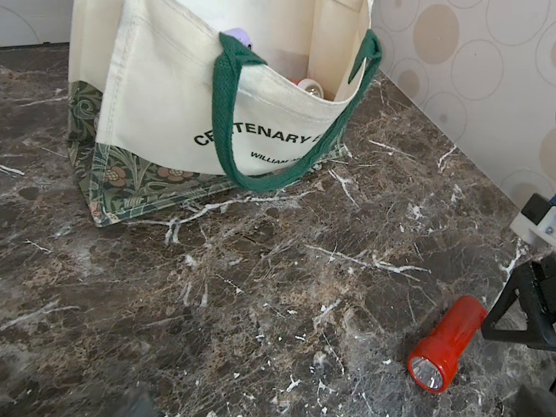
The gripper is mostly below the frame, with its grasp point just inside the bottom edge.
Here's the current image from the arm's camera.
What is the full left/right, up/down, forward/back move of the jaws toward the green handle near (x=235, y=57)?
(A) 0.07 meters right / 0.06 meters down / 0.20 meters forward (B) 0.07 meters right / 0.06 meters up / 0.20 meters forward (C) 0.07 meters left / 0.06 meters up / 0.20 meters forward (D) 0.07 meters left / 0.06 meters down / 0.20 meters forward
C
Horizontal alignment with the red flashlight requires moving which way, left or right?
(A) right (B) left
A
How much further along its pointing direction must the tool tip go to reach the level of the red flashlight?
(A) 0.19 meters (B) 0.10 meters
A
